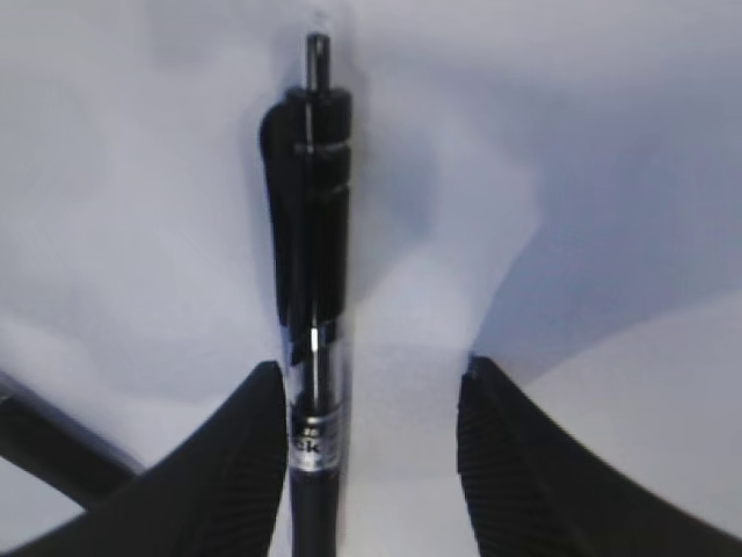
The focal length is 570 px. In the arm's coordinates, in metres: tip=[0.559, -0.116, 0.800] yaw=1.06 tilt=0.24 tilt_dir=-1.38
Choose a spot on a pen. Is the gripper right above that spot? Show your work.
Pen: pixel (305, 130)
Spot straight below the gripper: (370, 363)
Offset right in the image ≈ -0.011 m
Offset up in the image ≈ 0.054 m
Image right, in the arm's axes = (cos(yaw), sin(yaw)) = (cos(1.06), sin(1.06)) = (0.489, 0.872)
Image up, in the arm's axes = (-sin(yaw), cos(yaw)) = (-0.872, 0.489)
Move = offset right × image right + offset up × image up = -0.011 × (0.489, 0.872) + 0.054 × (-0.872, 0.489) = (-0.052, 0.017) m
Goal = tip + move = (0.559, -0.116) + (-0.052, 0.017) = (0.507, -0.099) m
Length of the move = √((-0.052)² + 0.017²) = 0.055 m
Lined up (within 0.02 m)? 0.055 ≥ 0.02, so no
